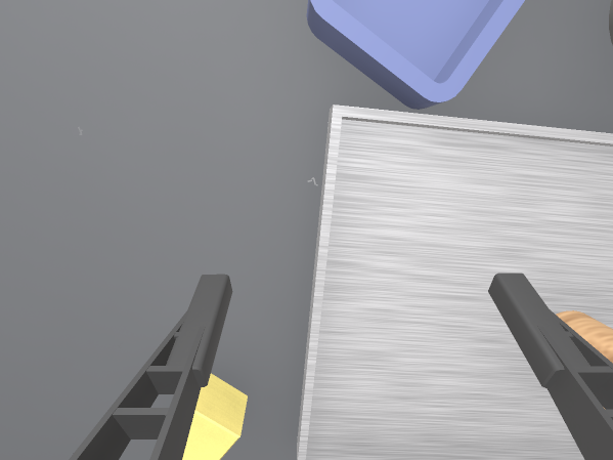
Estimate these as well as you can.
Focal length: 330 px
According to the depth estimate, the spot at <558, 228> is 17 cm from the camera.
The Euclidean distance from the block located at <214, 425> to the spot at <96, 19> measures 19 cm.
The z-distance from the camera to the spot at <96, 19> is 14 cm.
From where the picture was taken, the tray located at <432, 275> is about 17 cm away.
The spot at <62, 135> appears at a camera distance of 15 cm.
